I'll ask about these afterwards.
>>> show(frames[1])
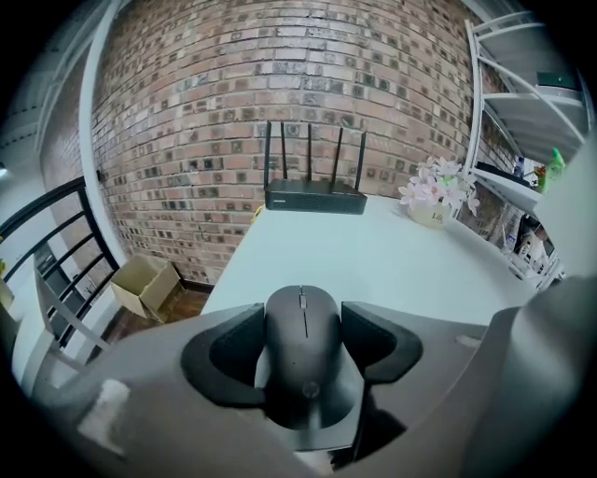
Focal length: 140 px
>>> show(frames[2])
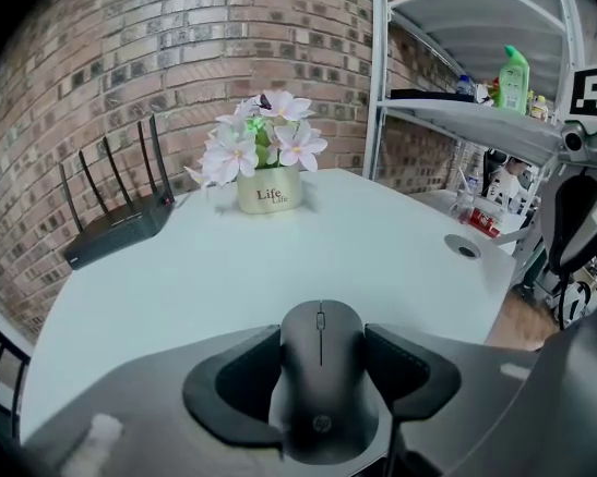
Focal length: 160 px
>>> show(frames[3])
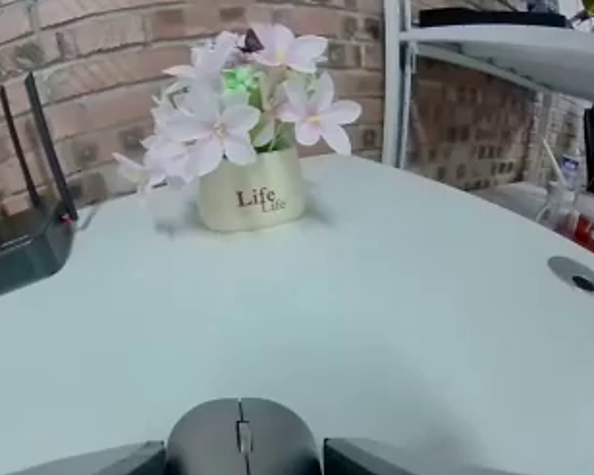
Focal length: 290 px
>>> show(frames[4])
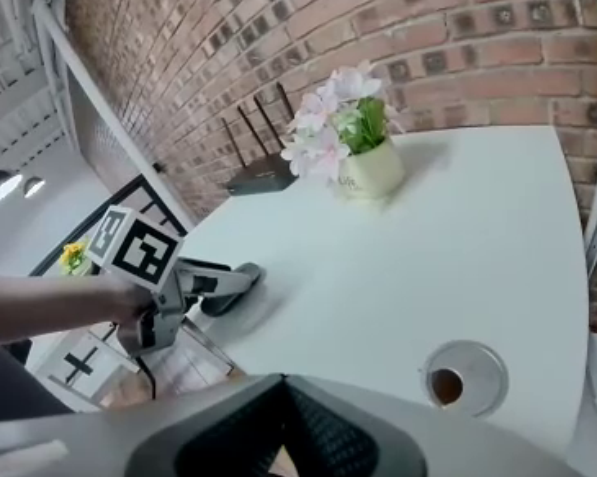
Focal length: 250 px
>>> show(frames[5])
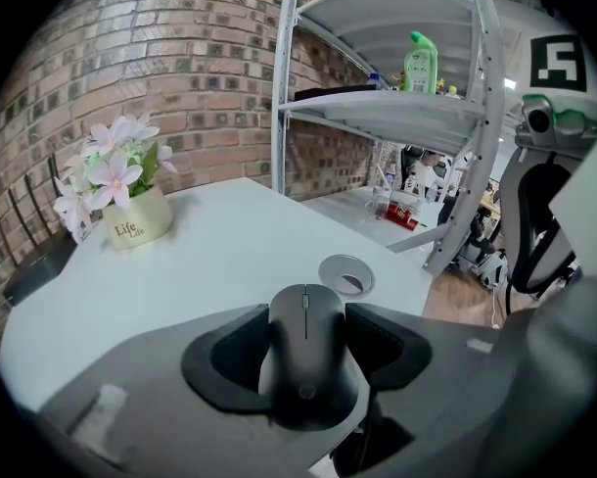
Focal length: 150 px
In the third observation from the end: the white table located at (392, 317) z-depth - 190 mm.
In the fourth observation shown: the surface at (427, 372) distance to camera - 168 mm.
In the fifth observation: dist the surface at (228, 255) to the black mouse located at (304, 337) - 138 mm.
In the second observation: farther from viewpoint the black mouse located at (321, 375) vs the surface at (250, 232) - The surface at (250, 232).
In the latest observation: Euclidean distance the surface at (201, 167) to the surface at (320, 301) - 527 mm.
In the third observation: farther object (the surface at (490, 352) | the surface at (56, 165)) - The surface at (56, 165).
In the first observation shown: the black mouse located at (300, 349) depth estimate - 72 mm.
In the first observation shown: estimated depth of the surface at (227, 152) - 469 mm.
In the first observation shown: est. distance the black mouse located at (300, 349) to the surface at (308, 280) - 86 mm.
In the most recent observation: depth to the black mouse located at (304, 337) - 85 mm.
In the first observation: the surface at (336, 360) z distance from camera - 74 mm.
